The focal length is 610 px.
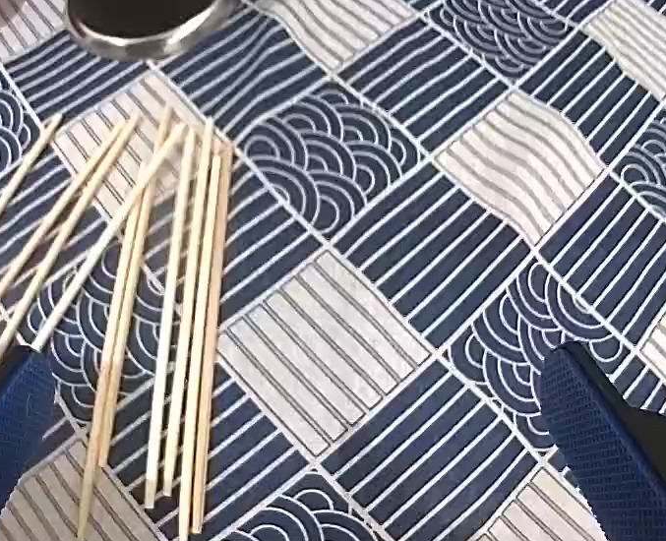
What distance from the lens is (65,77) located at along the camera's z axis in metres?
0.328

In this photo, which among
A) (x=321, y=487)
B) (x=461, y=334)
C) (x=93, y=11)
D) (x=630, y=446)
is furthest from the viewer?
(x=93, y=11)

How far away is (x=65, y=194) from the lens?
0.971 feet

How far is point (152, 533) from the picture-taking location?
0.247 m

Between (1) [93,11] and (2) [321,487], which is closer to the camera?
(2) [321,487]

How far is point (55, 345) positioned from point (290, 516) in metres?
0.138

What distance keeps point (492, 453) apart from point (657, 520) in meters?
0.201

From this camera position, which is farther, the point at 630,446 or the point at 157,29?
the point at 157,29

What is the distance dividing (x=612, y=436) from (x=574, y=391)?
0.054 feet

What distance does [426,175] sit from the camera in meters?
0.312

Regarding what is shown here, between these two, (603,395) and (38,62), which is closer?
(603,395)

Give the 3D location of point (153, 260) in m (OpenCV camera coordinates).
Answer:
(-0.088, -0.004, 0.292)

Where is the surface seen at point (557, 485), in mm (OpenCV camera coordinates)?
(105, 104, 260)

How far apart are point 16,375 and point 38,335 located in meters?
0.198

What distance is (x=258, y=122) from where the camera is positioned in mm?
317

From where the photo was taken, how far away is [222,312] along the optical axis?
283 millimetres

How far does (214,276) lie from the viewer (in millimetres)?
286

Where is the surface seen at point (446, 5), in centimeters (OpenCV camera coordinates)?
(7.5, -16.6, 35.5)

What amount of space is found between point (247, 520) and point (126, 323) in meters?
0.108

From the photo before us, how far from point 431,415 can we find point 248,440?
8.3 centimetres

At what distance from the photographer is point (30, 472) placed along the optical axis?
253mm

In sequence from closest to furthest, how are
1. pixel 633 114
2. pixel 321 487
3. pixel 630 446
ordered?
pixel 630 446 < pixel 321 487 < pixel 633 114

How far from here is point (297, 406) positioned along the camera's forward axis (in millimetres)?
271
